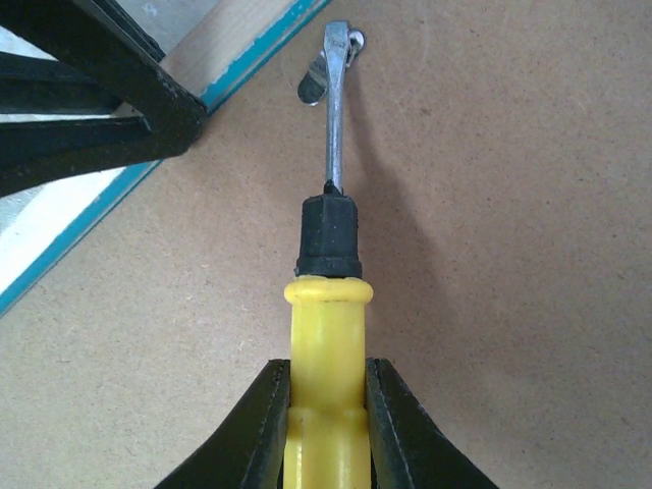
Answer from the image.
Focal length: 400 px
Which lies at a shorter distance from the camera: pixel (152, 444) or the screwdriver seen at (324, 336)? The screwdriver seen at (324, 336), it seems.
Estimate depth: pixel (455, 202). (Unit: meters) Looks like 0.100 meters.
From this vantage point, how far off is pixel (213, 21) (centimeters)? Approximately 10.3 centimeters.
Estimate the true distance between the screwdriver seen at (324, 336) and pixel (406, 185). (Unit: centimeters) 4.5 centimeters or so.
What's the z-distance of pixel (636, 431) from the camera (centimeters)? 9.6 centimeters.
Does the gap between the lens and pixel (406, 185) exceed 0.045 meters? yes
